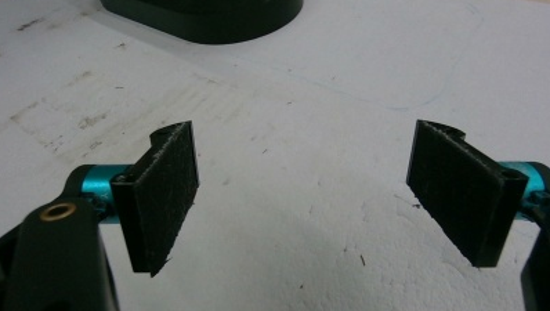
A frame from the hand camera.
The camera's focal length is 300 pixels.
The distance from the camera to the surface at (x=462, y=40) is 24.5 cm.
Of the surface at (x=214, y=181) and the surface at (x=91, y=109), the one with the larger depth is the surface at (x=91, y=109).
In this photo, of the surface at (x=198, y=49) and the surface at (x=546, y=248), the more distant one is the surface at (x=198, y=49).
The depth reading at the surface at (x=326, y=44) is 26.6 cm.
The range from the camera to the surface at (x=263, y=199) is 17.2 cm.
